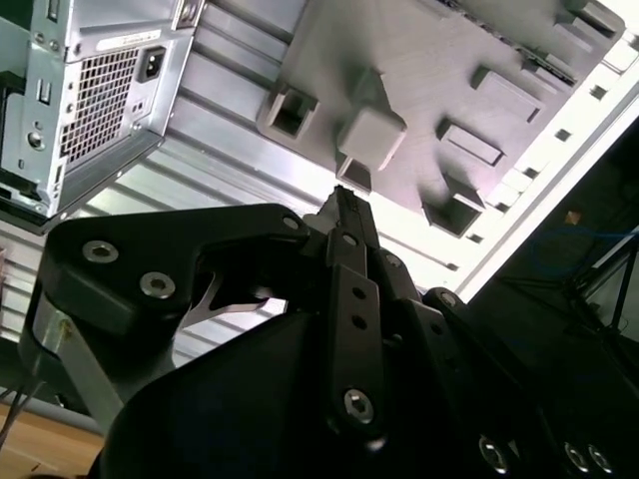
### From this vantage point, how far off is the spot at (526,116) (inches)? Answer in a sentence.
From the viewpoint of this photo, the spot at (526,116) is 12.5 inches away.

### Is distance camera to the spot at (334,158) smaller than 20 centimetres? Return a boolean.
False

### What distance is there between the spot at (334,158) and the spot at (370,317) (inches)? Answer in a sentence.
A string stretched from the spot at (334,158) to the spot at (370,317) would measure 11.1 inches.

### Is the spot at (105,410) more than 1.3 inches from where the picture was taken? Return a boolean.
True

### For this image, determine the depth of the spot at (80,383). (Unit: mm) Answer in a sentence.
The camera sees the spot at (80,383) at a depth of 76 millimetres.

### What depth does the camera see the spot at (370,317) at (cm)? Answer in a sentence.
Looking through the camera, the spot at (370,317) is about 9.0 centimetres away.

